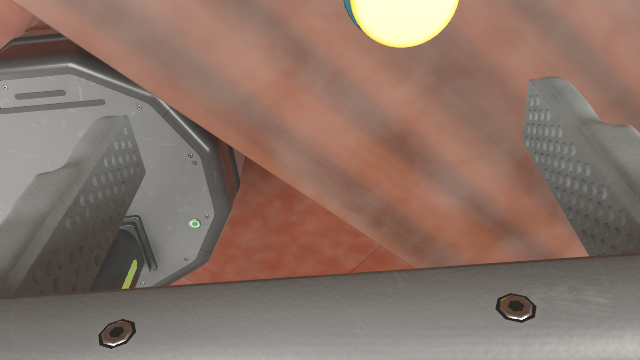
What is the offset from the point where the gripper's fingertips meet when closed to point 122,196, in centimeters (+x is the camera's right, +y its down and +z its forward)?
(-5.5, 1.9, -1.1)

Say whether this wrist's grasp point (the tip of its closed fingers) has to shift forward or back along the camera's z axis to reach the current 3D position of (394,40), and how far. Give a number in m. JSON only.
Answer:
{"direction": "back", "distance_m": 0.024}

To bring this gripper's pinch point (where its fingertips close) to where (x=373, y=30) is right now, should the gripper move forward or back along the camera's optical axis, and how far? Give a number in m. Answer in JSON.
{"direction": "back", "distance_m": 0.026}

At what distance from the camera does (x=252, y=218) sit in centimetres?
135.8

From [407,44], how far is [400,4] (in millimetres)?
10

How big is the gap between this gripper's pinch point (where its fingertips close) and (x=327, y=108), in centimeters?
17.6

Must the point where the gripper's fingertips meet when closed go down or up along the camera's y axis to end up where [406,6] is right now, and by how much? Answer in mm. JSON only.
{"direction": "up", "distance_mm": 26}

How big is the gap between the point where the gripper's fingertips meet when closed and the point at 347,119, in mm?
180

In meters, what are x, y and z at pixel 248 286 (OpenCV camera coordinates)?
(-0.010, 0.015, 0.078)

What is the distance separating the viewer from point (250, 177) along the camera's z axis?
129.2 cm

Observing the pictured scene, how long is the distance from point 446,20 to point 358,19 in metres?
0.02

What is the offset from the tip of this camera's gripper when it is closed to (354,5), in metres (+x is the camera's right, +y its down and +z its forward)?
(0.006, -0.027, -0.028)

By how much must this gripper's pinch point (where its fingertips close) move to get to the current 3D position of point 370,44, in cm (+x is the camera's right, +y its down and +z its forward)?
(2.6, -6.0, 15.2)

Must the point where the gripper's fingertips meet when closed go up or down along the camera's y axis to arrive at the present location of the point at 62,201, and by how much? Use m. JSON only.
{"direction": "down", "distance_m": 0.020}

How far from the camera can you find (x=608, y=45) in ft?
1.03

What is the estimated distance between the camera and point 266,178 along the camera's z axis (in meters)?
1.29

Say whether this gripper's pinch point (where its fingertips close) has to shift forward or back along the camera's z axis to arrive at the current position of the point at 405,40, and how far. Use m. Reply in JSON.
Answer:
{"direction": "back", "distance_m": 0.024}

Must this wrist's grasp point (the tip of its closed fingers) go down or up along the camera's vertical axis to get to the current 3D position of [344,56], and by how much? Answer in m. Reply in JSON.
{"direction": "up", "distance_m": 0.054}

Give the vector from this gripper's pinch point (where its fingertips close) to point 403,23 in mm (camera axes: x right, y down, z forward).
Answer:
(18, -23, -27)
